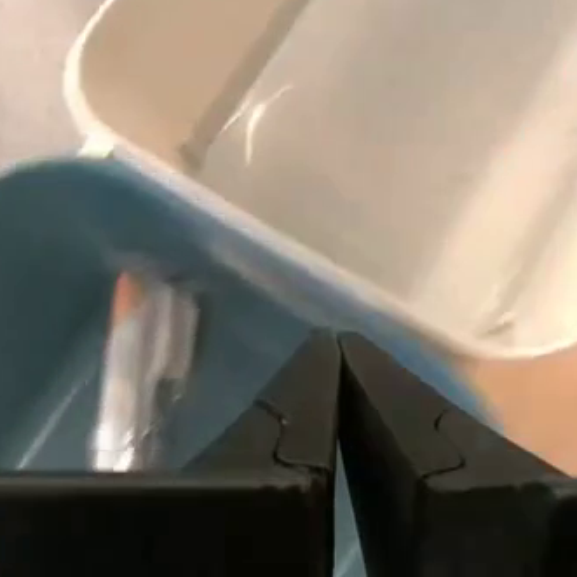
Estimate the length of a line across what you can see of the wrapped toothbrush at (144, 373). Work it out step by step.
Real size ≈ 2.7 cm
Edges: (104, 366), (185, 380)
Size in the image = √((185 - 104)² + (380 - 366)²) = 82 px
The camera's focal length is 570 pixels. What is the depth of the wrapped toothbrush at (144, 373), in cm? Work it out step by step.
Distance from the camera = focal length · real size / size in the image = 570 · 2.7 / 82 = 18.8 cm
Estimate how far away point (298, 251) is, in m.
0.115
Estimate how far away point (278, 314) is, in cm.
18.2
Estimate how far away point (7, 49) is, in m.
1.314
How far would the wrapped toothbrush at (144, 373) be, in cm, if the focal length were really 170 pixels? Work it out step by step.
Distance from the camera = focal length · real size / size in the image = 170 · 2.7 / 82 = 5.6 cm
